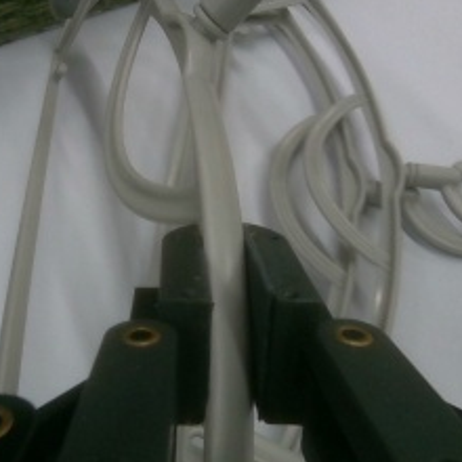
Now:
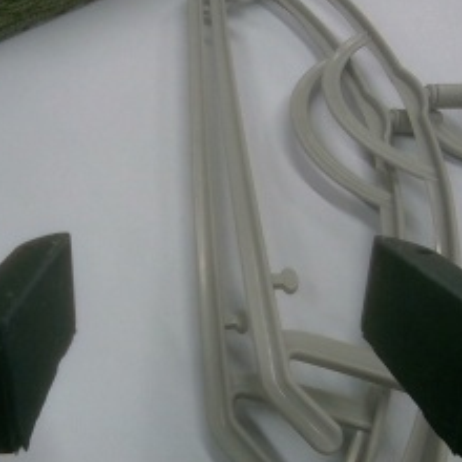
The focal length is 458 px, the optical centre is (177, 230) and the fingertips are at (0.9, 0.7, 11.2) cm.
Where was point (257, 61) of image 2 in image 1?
[254, 102]
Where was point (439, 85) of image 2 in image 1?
[420, 164]
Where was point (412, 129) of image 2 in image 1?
[382, 207]
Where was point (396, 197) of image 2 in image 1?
[348, 275]
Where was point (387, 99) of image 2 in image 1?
[371, 166]
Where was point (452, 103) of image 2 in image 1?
[430, 185]
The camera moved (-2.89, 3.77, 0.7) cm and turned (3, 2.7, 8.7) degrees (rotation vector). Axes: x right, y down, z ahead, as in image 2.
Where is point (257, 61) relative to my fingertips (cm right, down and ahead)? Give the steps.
Same point in image 1: (254, 102)
Lens distortion: small
Corrected for the turn = (254, 102) rotated by (-3, -2.7, -8.7) degrees = (213, 120)
Disparity in y = 120 - 61 = 59 px
Pixels from centre = 120 - 230 = -110 px
Depth = (focal length · move down - pixels from centre · move ahead) / disparity = (458 · 3.77 - (-110) · 0.7) / 59 = (1726.66 - (-77)) / 59 = 1803.66 / 59 = 30.6 cm
Right of the camera = (x - centre x) · depth / focal length = (257 - 177) · 30.6 / 458 = 5.3 cm
Down from the camera = (y - centre y) · depth / focal length = (61 - 230) · 30.6 / 458 = -11.3 cm
Offset = (right, down, depth) - fingertips = (5.3, -11.3, 30.6) - (0.9, 0.7, 11.2) = (4.4, -12.0, 19.4) cm
Between the fingers? no
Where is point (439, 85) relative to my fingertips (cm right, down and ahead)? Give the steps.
Same point in image 1: (420, 164)
Lens distortion: small
Corrected for the turn = (420, 164) rotated by (-3, -2.7, -8.7) degrees = (381, 156)
Disparity in y = 156 - 85 = 71 px
Pixels from centre = 156 - 230 = -74 px
Depth = (focal length · move down - pixels from centre · move ahead) / disparity = (458 · 3.77 - (-74) · 0.7) / 71 = (1726.66 - (-51.8)) / 71 = 1778.46 / 71 = 25.0 cm
Right of the camera ≈ 14.4 cm
Down from the camera ≈ -8.1 cm
Offset = (right, down, depth) - fingertips = (14.4, -8.1, 25.0) - (0.9, 0.7, 11.2) = (13.5, -8.8, 13.8) cm
Between the fingers? no
